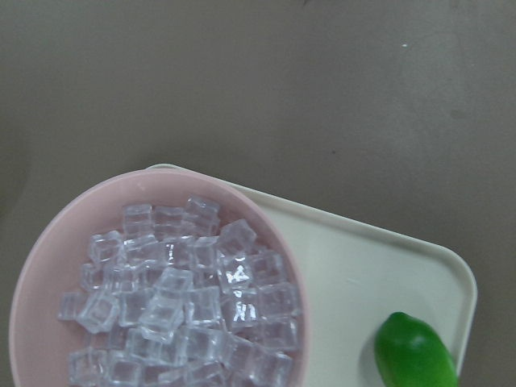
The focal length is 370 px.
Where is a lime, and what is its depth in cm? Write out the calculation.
Position in the image: (415, 355)
Edges: (373, 349), (447, 349)
Size in pixels = 447 - 373 = 74 px
Physical size: about 5.0 cm
Distance = focal length * physical size / size in pixels = 370 * 5.0 / 74 = 25.0 cm
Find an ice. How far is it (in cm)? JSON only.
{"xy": [177, 298], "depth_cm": 26.9}
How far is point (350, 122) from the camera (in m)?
0.342
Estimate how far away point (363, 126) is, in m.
0.340
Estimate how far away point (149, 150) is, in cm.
36.6
